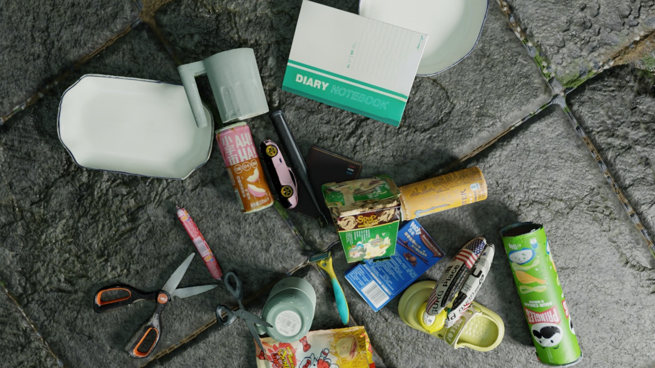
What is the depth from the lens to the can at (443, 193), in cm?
78.0
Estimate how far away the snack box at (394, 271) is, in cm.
81.0
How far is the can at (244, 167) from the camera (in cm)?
78.7
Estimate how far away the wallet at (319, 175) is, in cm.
80.6
